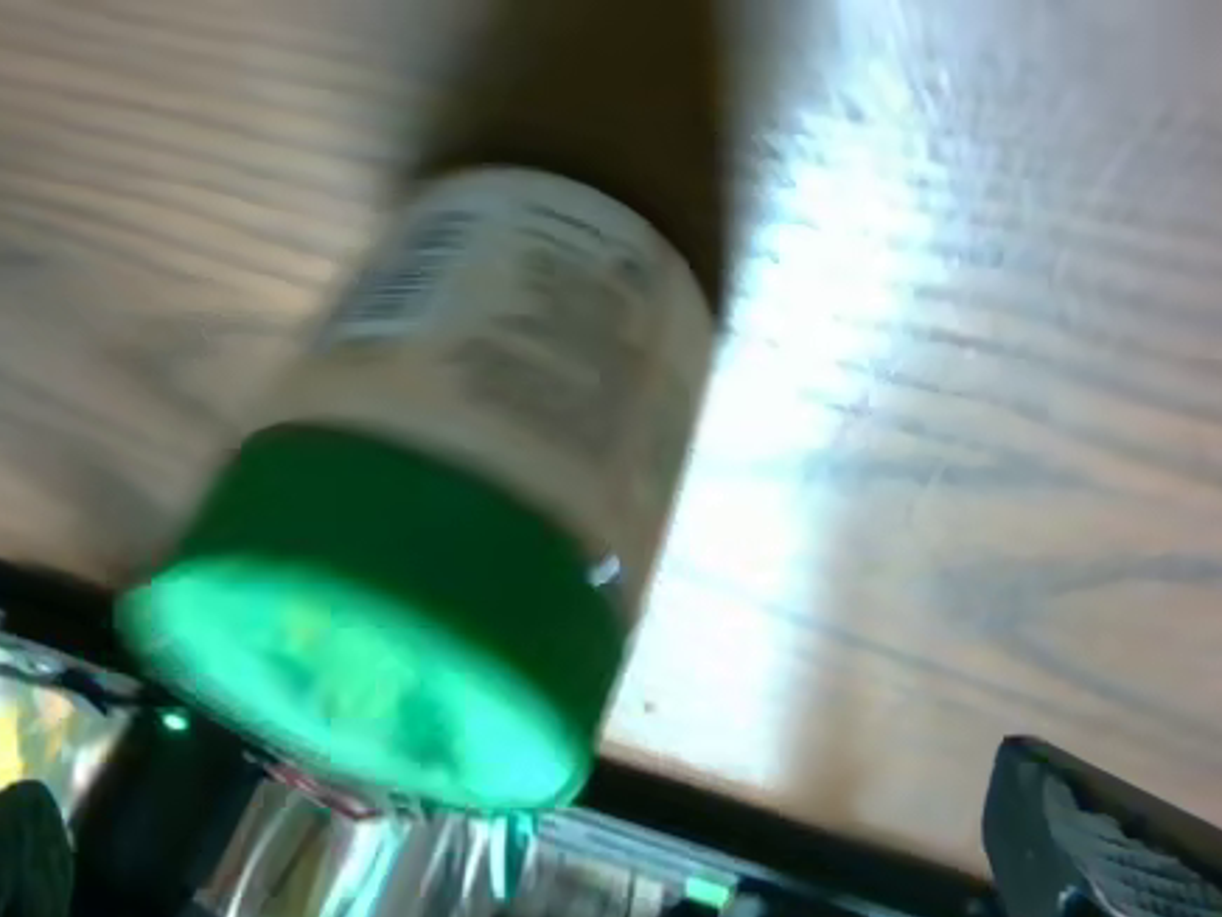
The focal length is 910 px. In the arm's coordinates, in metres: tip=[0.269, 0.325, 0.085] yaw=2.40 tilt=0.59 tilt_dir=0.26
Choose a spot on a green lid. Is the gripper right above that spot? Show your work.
Green lid: pixel (376, 615)
Going straight down, the gripper lands at: (583, 610)
Gap right in the picture ≈ -0.021 m
Gap up in the picture ≈ 0.007 m
Picture right, in the arm's axes = (cos(yaw), sin(yaw)) = (cos(2.40), sin(2.40)) = (-0.737, 0.675)
Picture up, in the arm's axes = (-sin(yaw), cos(yaw)) = (-0.675, -0.737)
Move = gap right * picture right + gap up * picture up = -0.021 * (-0.737, 0.675) + 0.007 * (-0.675, -0.737) = (0.011, -0.019) m
New position = tip + move = (0.269, 0.325) + (0.011, -0.019) = (0.280, 0.306) m
Distance to move = sqrt(0.011^2 + (-0.019)^2) = 0.022 m
Lined up (within 0.02 m)? 0.022 >= 0.02, so no
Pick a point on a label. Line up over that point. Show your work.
Label: pixel (519, 326)
Going straight down, the gripper lands at: (583, 610)
Gap right in the picture ≈ -0.020 m
Gap up in the picture ≈ 0.011 m
Picture right, in the arm's axes = (cos(yaw), sin(yaw)) = (cos(2.40), sin(2.40)) = (-0.737, 0.675)
Picture up, in the arm's axes = (-sin(yaw), cos(yaw)) = (-0.675, -0.737)
Move = gap right * picture right + gap up * picture up = -0.020 * (-0.737, 0.675) + 0.011 * (-0.675, -0.737) = (0.007, -0.022) m
New position = tip + move = (0.269, 0.325) + (0.007, -0.022) = (0.276, 0.303) m
Distance to move = sqrt(0.007^2 + (-0.022)^2) = 0.023 m
Lined up before the move (within 0.02 m)? 0.023 >= 0.02, so no
